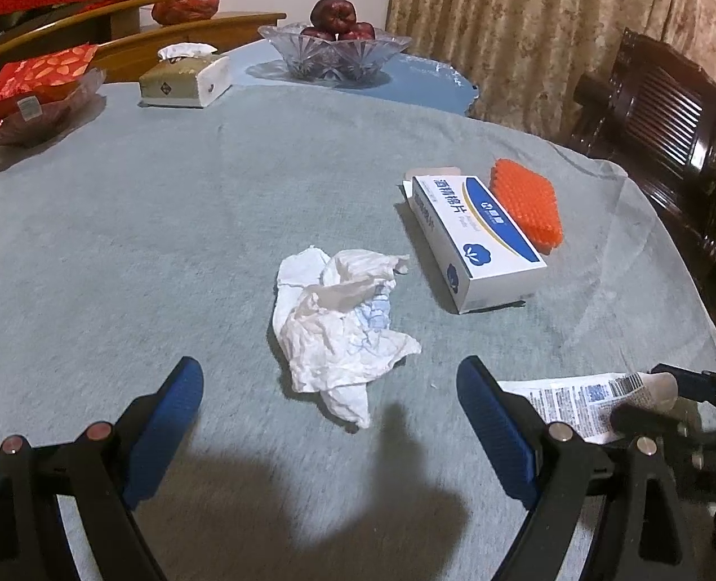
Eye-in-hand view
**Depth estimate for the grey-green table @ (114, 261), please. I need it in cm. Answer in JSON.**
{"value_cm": 19.1}

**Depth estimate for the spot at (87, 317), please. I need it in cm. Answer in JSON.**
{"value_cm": 16.0}

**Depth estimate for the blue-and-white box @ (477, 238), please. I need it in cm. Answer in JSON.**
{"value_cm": 19.8}

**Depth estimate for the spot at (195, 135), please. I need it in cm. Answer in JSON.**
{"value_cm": 32.0}

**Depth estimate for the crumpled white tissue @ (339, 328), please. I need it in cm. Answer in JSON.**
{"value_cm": 15.3}

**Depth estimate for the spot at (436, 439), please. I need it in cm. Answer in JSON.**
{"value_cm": 14.8}

